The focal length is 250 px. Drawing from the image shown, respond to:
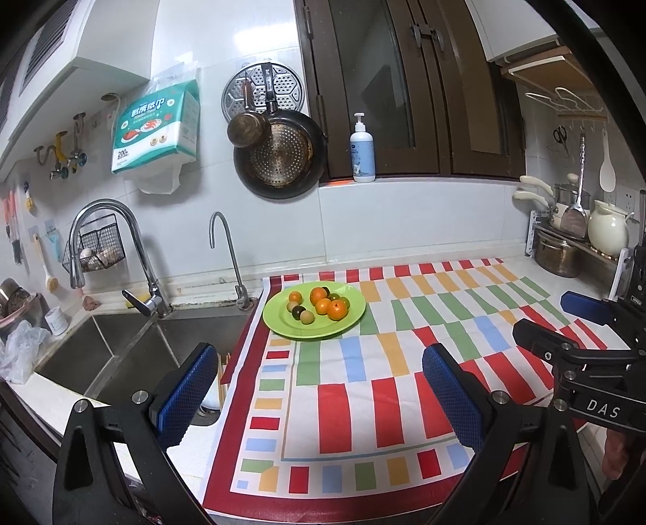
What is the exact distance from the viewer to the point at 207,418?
11.91 inches

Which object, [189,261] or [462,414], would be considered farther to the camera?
[189,261]

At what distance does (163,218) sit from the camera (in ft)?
1.995

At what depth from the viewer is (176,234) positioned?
0.631 metres

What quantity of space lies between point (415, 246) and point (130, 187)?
2.877 feet

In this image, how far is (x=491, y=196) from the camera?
23.49 inches

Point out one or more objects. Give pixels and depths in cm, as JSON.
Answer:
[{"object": "steel sink", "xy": [121, 347], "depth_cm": 48.1}, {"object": "soap bottle", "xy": [362, 150], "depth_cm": 56.0}, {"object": "green plate", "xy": [351, 298], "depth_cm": 54.5}, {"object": "striped cloth", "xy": [404, 364], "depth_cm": 36.1}]

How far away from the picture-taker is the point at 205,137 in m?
0.523

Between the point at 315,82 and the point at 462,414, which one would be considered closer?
the point at 462,414

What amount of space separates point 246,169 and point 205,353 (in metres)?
0.536

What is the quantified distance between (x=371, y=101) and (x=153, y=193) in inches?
25.83

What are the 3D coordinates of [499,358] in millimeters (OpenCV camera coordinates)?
(301, 141, 321)

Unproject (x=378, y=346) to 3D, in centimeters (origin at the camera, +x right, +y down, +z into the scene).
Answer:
(10.0, 12.5, 40.9)

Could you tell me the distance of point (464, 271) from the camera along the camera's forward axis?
24.42 inches

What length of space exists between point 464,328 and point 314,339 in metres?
0.291

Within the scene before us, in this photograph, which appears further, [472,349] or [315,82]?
[315,82]

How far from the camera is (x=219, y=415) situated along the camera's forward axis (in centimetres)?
30.7

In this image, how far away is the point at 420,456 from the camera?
0.214 m
